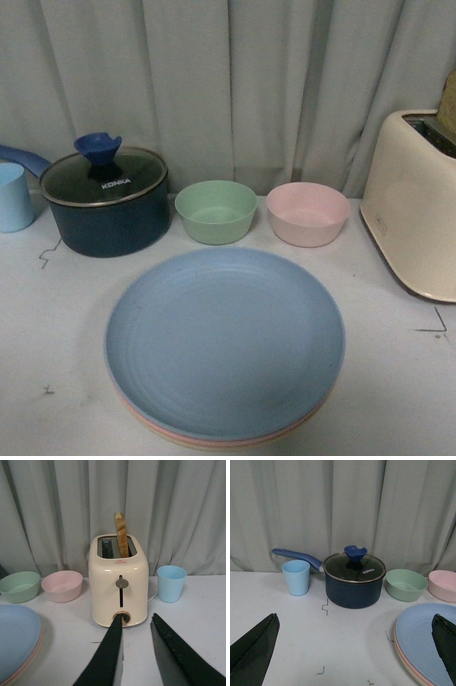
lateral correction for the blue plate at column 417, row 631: Right: 18 cm
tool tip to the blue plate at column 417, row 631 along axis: 22 cm
